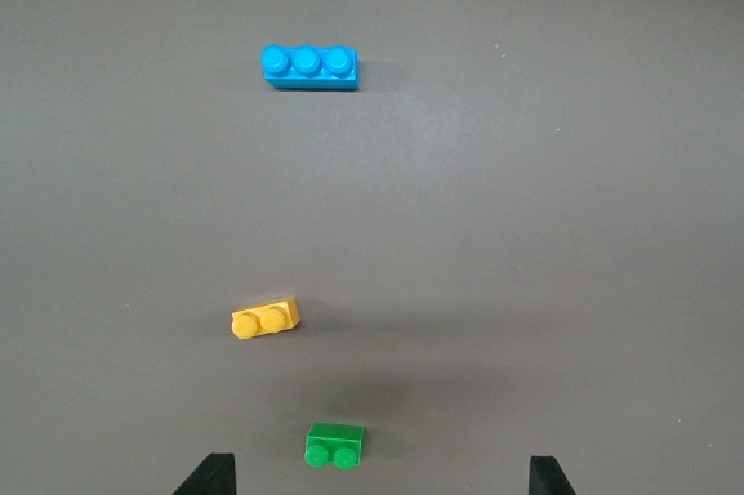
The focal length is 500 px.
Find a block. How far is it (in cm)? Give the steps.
Location: (307, 67)
Edges: (263, 67), (357, 67)
Size in the image = 357 - 263 = 94 px
Physical size ≈ 9.4 cm
Distance = focal length · physical size / size in the image = 500 · 9.4 / 94 = 50.0 cm
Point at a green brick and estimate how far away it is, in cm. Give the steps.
Location: (337, 444)
Edges: (305, 443), (362, 449)
Size in the image = √((362 - 305)² + (449 - 443)²) = 57 px
Physical size ≈ 6.4 cm
Distance = focal length · physical size / size in the image = 500 · 6.4 / 57 = 56.1 cm
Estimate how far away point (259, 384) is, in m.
0.596
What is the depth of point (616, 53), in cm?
54.9
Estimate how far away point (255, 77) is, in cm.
54.5
